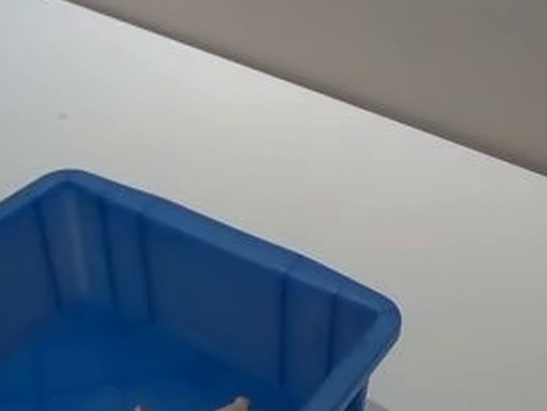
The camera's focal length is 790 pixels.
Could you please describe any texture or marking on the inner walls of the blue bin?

The inner walls have vertical ridges or panel lines.

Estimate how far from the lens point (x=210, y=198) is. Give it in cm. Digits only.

48.4

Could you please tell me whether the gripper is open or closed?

Can't tell; no gripper clearly visible.

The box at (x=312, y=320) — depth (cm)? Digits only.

32.2

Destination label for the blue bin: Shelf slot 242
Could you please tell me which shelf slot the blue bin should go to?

Shelf slot 242

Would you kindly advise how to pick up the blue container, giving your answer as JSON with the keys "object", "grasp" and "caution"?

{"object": "blue container", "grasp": "hold it firmly by the rim", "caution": "keep it level so nothing inside spills out"}

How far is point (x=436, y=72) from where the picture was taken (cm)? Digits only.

54.0

